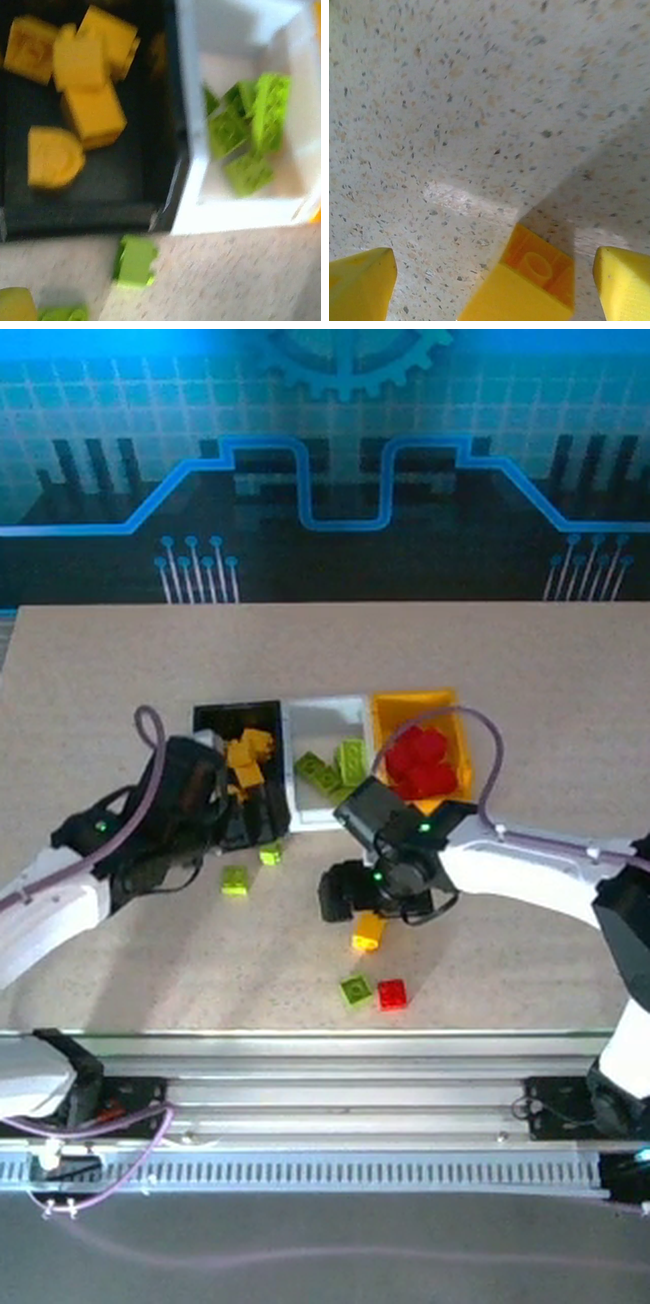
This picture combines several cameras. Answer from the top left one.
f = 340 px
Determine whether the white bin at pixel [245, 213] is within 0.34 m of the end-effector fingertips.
yes
